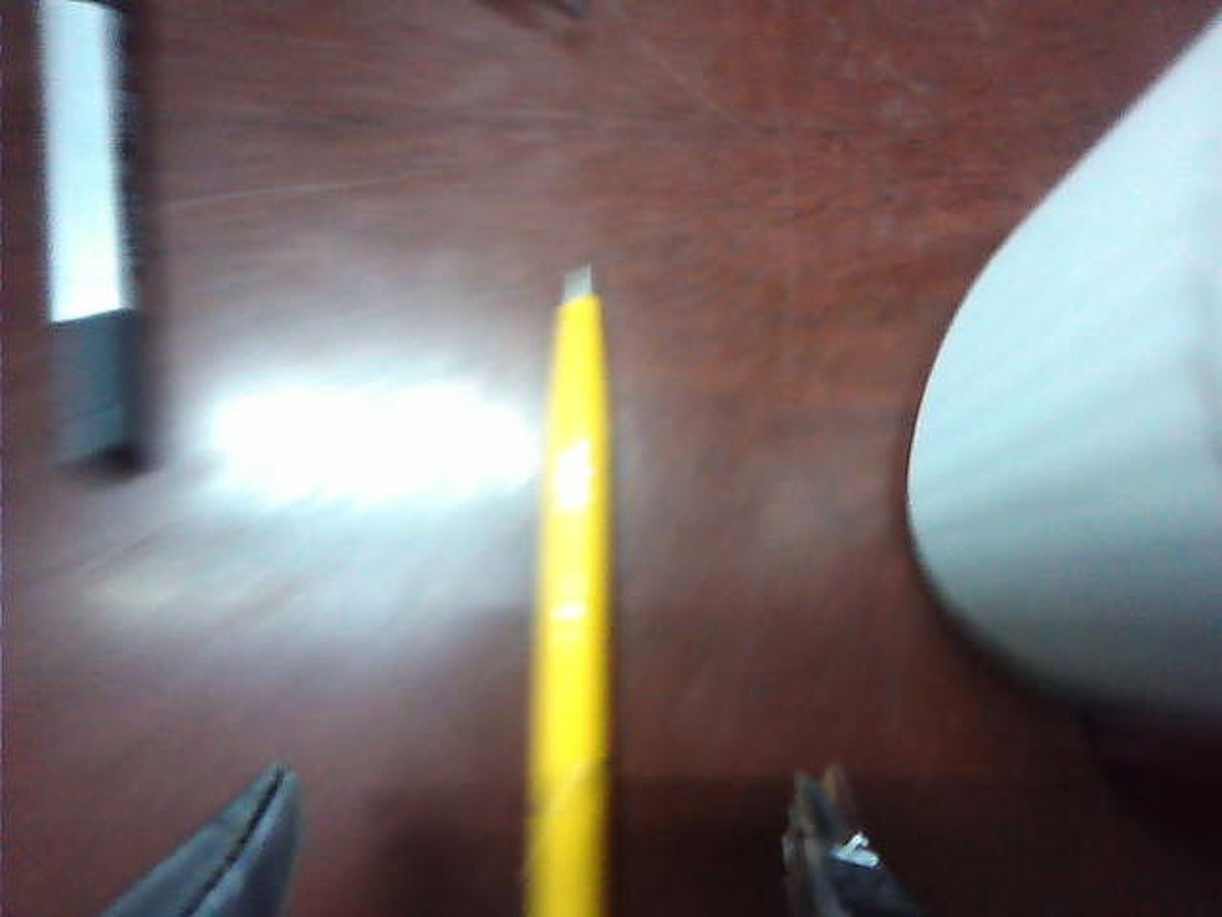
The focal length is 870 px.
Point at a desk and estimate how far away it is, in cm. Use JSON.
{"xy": [764, 230], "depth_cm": 15.4}
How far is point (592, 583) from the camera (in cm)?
13.1
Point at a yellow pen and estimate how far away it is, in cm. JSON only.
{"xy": [569, 595], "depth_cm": 13.0}
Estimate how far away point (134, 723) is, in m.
0.132
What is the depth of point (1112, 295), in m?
0.087
